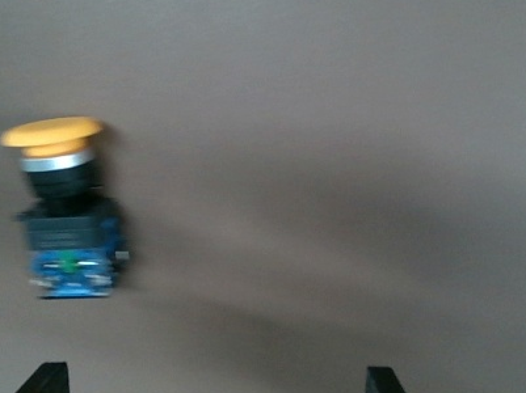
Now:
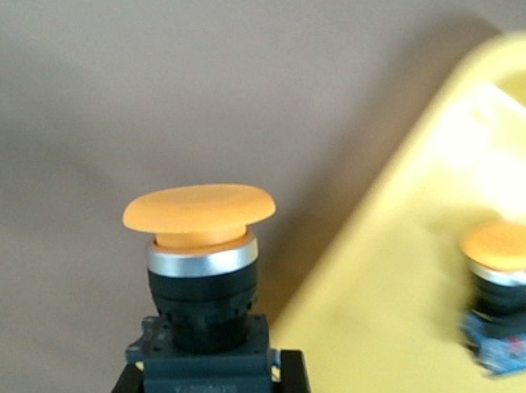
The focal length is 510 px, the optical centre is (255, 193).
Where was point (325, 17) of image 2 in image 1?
out of view
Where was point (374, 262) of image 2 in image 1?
out of view
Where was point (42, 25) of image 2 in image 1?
[523, 102]
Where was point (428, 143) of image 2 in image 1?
out of view
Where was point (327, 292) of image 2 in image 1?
out of view
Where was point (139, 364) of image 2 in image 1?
on the gripper
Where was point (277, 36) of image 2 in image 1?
out of view
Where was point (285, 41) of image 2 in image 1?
out of view
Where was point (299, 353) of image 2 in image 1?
on the gripper
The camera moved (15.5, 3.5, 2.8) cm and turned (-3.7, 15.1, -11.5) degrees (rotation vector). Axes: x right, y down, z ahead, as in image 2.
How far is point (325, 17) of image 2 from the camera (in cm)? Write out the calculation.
In image 1: out of view, so can't triangulate
Depth ≈ 23.0 cm
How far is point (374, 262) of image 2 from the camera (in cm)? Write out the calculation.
In image 1: out of view, so can't triangulate
Depth ≈ 27.4 cm
